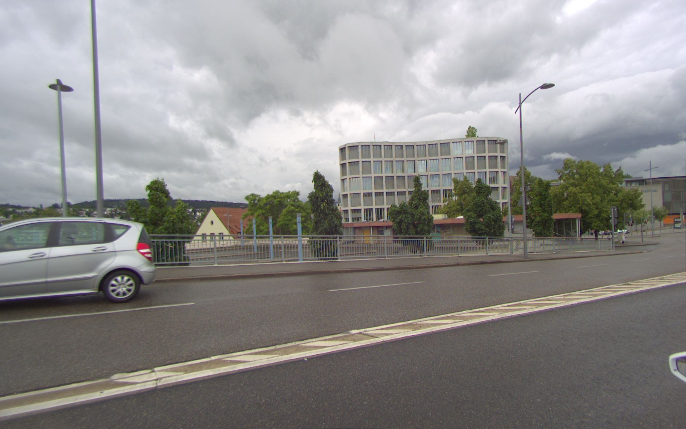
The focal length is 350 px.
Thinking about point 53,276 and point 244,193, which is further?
point 244,193

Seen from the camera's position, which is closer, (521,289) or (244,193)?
(521,289)

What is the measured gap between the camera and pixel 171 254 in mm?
7145

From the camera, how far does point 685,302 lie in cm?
651

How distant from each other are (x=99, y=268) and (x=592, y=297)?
9.45m

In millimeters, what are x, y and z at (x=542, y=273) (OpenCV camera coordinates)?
(6185, 1695, 11025)

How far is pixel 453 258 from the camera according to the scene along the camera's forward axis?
51.2 ft

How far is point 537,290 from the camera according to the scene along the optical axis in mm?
7947

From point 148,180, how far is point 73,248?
20.7 ft

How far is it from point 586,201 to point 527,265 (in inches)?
1540

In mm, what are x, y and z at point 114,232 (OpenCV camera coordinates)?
(-4422, 278, 6716)

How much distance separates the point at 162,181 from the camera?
12513 mm

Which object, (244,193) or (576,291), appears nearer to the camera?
(576,291)

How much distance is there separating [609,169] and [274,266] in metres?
58.7

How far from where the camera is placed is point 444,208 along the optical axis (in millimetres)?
57834

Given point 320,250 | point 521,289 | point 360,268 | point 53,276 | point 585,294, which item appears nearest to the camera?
point 53,276

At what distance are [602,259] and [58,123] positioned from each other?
2244 centimetres

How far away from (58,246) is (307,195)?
31.3 ft

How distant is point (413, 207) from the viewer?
18431mm

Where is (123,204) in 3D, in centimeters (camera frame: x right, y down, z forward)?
(-743, -41, 1179)

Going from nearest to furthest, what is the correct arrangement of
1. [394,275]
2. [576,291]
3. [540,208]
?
[576,291], [394,275], [540,208]

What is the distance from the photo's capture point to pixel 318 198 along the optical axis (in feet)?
49.5

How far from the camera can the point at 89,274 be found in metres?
6.42
